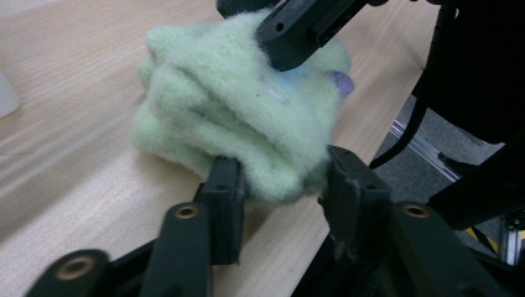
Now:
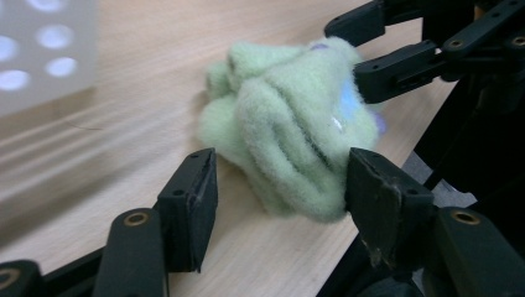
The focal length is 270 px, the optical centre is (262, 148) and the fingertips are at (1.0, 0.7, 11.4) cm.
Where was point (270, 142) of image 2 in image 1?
[198, 125]
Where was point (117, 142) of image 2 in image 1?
[51, 162]
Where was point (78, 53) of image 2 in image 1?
out of view
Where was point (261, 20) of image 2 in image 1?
[207, 4]
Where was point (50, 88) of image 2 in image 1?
out of view
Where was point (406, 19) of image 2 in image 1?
out of view
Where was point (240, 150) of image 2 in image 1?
[173, 146]
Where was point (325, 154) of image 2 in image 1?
[258, 130]
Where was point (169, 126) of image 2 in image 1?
[109, 135]
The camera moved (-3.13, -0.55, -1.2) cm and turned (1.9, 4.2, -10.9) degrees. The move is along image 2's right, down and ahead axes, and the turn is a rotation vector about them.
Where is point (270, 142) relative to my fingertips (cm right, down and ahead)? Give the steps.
In image 1: (198, 125)
Lens distortion: small
Without the rotation = (198, 125) rotated by (-1.9, -4.2, 10.9) degrees = (182, 120)
Disparity in x = 182 - 270 = -88 px
Pixels from centre = 182 - 262 = -80 px
Depth = (focal length · move right - pixels from centre · move ahead) / disparity = (270 · (-3.13) - (-80) · (-1.2)) / (-88) = (-845.1 - 96) / (-88) = -941.1 / (-88) = 10.7 cm
Right of the camera = (x - centre x) · depth / focal length = (270 - 262) · 10.7 / 270 = 0.3 cm
Down from the camera = (y - centre y) · depth / focal length = (142 - 148) · 10.7 / 270 = -0.2 cm
Offset = (right, down, depth) - fingertips = (0.3, -0.2, 10.7) - (1.0, 0.7, 11.4) = (-0.7, -0.9, -0.7) cm
Would the fingertips close on that exact spot? maybe
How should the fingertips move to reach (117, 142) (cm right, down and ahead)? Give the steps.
In image 1: (51, 162)
Lens distortion: small
Without the rotation = (51, 162) rotated by (-1.9, -4.2, 10.9) degrees = (18, 127)
Disparity in x = 18 - 117 = -99 px
Pixels from centre = 18 - 262 = -244 px
Depth = (focal length · move right - pixels from centre · move ahead) / disparity = (270 · (-3.13) - (-244) · (-1.2)) / (-99) = (-845.1 - 292.8) / (-99) = -1137.9 / (-99) = 11.5 cm
Right of the camera = (x - centre x) · depth / focal length = (117 - 262) · 11.5 / 270 = -6.2 cm
Down from the camera = (y - centre y) · depth / focal length = (142 - 148) · 11.5 / 270 = -0.3 cm
Offset = (right, down, depth) - fingertips = (-6.2, -0.3, 11.5) - (1.0, 0.7, 11.4) = (-7.2, -1.0, 0.1) cm
Would the fingertips close on that exact spot? no
